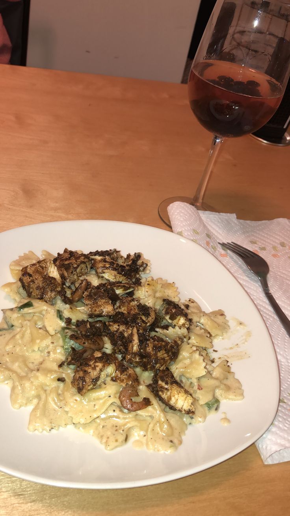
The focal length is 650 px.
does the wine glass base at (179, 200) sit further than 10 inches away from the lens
Yes
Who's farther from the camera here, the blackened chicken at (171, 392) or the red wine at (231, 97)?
Ranking the blackened chicken at (171, 392) and the red wine at (231, 97) by depth, the farther comes out as the red wine.
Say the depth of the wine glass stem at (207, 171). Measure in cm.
The wine glass stem at (207, 171) appears at a camera distance of 69.8 centimeters.
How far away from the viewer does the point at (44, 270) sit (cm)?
The distance between the lens and the point at (44, 270) is 54.6 centimeters.
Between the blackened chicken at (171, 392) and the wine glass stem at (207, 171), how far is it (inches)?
distance from the wine glass stem at (207, 171) to the blackened chicken at (171, 392) is roughly 11.2 inches
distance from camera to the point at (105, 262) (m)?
The point at (105, 262) appears at a camera distance of 0.572 meters.
